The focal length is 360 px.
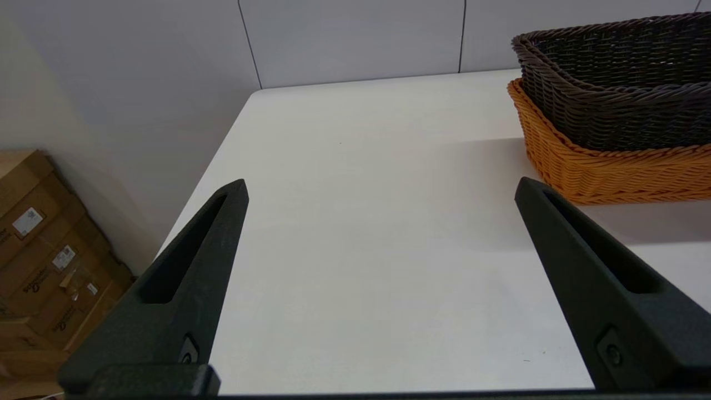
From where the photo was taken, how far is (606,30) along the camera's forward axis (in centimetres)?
43.0

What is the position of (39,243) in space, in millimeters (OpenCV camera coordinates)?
(-715, 85, 788)

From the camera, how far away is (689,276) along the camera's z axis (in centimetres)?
32.2

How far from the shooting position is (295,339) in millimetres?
306

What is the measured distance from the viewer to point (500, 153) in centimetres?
49.5

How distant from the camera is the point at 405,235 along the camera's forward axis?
38.9cm

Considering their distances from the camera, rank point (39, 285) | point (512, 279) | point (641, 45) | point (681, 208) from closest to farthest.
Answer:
point (512, 279) < point (681, 208) < point (641, 45) < point (39, 285)

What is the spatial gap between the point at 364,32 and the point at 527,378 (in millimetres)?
595

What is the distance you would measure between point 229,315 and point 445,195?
10.70 inches

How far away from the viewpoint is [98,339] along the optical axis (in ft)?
0.213

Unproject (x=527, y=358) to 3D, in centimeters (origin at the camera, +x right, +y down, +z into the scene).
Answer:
(13.2, 12.2, 28.2)

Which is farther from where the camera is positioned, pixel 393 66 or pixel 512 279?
pixel 393 66

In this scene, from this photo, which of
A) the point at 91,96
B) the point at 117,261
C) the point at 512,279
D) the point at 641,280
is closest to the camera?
the point at 641,280

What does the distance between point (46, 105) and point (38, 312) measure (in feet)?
1.498

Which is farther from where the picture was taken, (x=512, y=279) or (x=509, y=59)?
(x=509, y=59)

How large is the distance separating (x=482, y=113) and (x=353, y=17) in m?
0.284

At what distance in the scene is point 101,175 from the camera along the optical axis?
0.828 metres

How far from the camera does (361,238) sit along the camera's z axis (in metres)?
0.390

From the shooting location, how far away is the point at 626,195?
14.95 inches

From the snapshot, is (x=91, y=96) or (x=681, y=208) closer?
(x=681, y=208)

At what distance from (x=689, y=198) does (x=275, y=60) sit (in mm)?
651

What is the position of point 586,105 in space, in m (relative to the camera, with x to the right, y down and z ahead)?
(0.205, -0.090, 0.323)

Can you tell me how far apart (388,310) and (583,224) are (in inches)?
9.68
